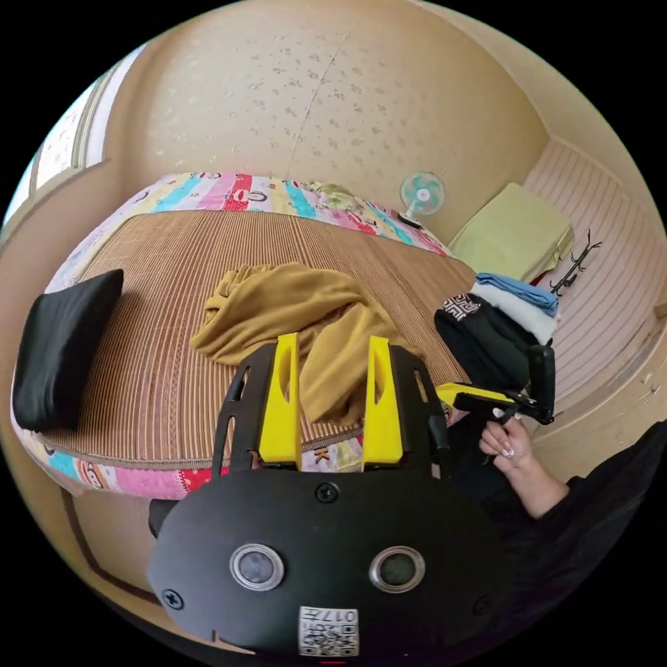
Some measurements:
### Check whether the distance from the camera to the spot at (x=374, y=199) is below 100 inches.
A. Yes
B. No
A.

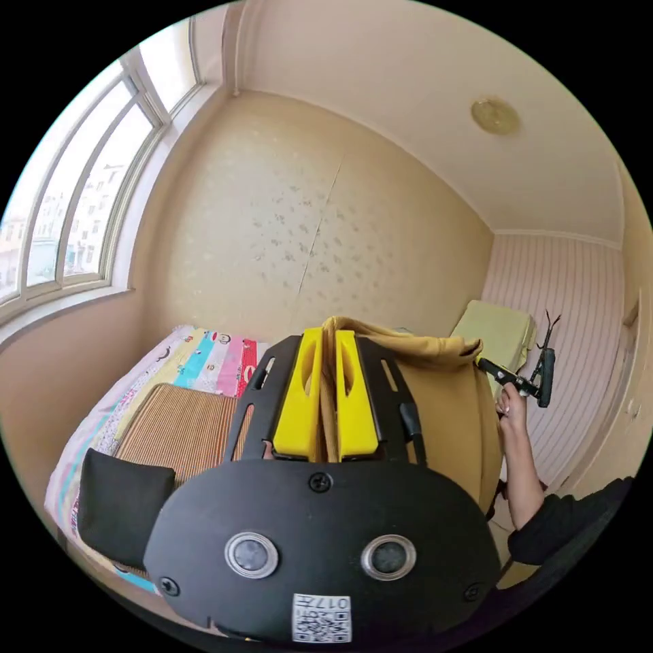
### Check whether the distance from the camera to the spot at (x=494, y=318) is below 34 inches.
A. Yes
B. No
B.

